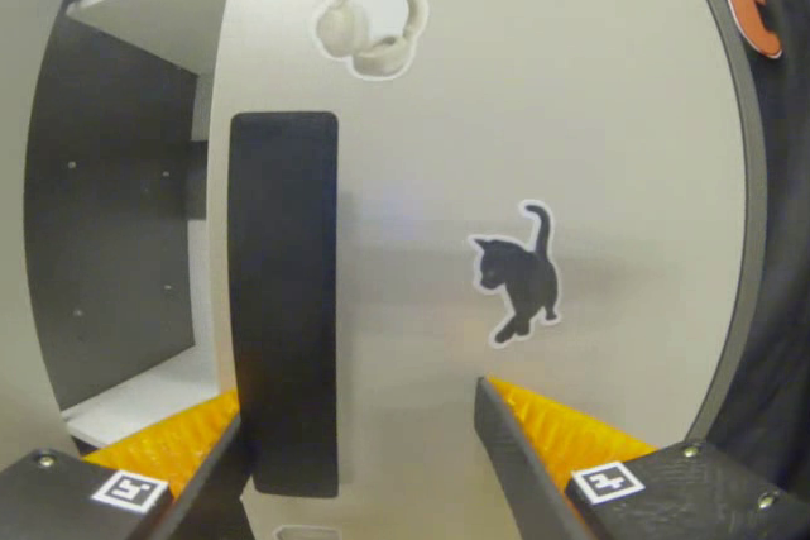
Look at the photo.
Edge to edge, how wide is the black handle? 3.1 cm
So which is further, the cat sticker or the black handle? the cat sticker
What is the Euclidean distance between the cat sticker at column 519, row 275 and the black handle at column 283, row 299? 8.5 cm
